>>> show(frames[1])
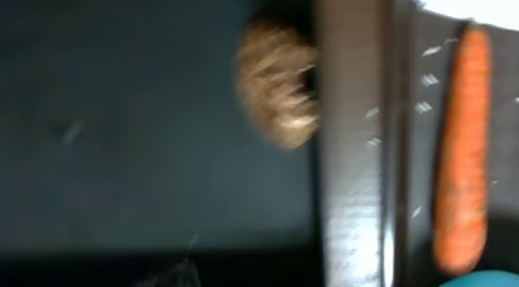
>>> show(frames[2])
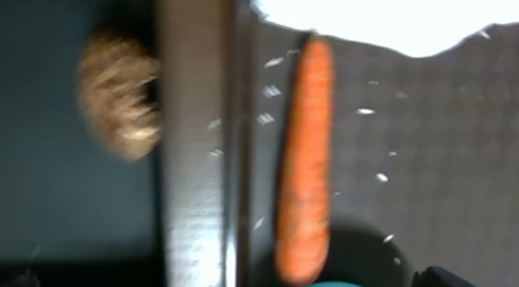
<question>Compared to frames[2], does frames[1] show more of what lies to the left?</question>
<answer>Yes</answer>
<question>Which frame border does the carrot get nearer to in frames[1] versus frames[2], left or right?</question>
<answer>Right</answer>
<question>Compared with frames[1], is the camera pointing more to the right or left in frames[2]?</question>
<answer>Right</answer>
